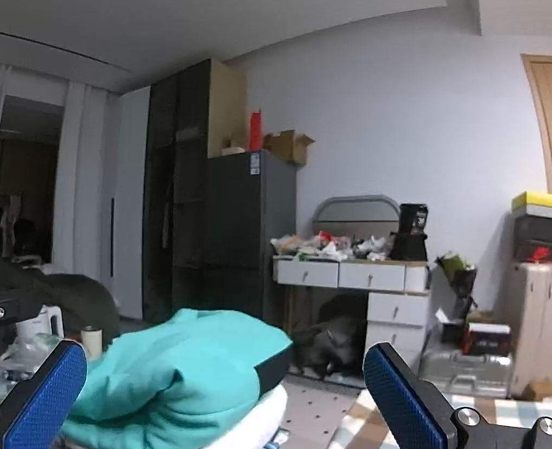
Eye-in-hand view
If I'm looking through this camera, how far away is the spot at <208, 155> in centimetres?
about 217 cm
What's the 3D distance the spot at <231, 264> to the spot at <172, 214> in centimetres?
about 64 cm
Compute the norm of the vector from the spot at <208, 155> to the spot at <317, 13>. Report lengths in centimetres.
about 127 cm
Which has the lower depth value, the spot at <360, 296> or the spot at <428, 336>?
the spot at <428, 336>
